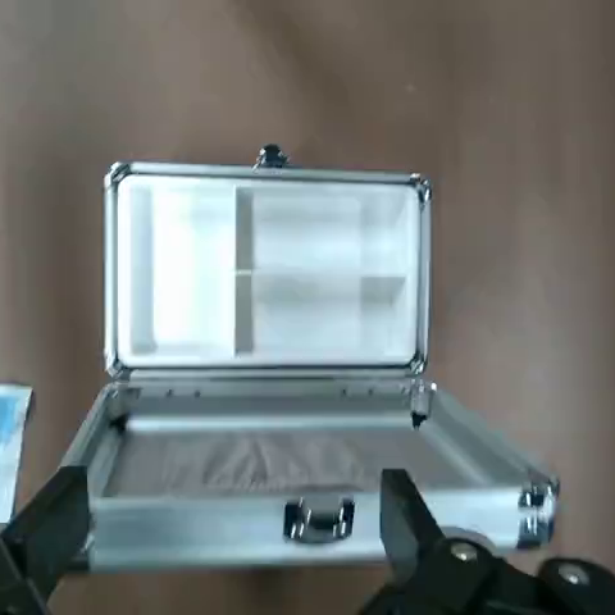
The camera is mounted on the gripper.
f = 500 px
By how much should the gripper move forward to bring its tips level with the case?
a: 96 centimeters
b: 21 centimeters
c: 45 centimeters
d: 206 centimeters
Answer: b
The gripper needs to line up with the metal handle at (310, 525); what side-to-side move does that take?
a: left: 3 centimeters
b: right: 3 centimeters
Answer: b
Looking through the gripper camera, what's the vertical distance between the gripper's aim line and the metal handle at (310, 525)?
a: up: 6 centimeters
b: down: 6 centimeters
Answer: b
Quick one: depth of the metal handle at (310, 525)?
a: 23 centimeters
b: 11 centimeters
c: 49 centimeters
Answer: a
